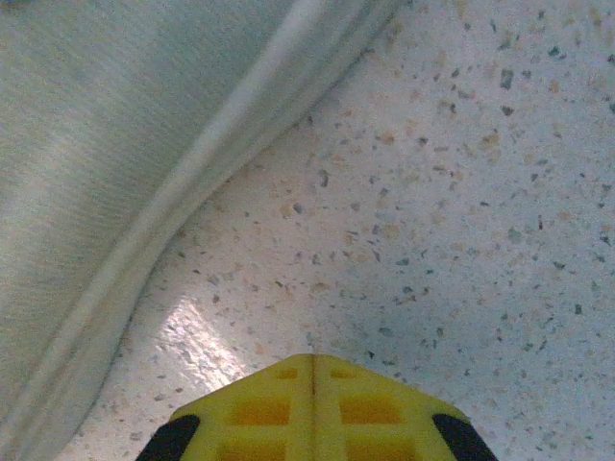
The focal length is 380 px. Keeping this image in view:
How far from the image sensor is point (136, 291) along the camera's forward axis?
10.5cm

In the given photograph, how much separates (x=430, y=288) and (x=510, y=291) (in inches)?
0.86

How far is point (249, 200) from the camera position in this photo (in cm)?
10.3

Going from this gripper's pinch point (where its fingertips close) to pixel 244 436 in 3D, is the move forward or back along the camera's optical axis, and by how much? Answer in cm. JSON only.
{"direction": "back", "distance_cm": 3.4}

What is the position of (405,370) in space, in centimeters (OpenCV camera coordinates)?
(2.8, 3.9, 10.8)

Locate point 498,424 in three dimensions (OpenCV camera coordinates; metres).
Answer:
(0.055, 0.056, 0.109)

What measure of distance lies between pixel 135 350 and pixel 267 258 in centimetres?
5.0

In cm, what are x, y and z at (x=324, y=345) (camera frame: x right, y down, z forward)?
(0.4, 3.2, 10.8)

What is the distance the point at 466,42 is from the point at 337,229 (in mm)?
57

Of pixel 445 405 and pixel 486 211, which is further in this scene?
pixel 486 211

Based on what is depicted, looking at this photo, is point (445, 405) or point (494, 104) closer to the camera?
point (445, 405)

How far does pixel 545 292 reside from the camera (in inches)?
4.00

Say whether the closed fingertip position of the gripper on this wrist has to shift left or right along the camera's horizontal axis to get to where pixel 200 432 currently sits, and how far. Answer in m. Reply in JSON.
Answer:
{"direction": "left", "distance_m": 0.019}

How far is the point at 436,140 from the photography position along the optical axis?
0.318ft

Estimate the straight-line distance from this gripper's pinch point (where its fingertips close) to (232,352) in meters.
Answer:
0.030

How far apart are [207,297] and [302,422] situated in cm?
5.6

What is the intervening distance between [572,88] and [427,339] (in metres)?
0.075

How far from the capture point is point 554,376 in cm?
10.5

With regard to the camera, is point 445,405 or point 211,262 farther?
point 211,262

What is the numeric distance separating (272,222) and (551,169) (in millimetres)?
74

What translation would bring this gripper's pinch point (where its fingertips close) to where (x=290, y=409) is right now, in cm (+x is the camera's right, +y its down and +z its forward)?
(-0.5, -0.4, -2.7)

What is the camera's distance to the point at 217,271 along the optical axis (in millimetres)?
107

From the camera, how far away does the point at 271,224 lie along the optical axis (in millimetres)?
103

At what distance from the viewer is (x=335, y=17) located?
6.7cm

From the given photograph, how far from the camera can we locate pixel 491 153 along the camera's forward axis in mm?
97
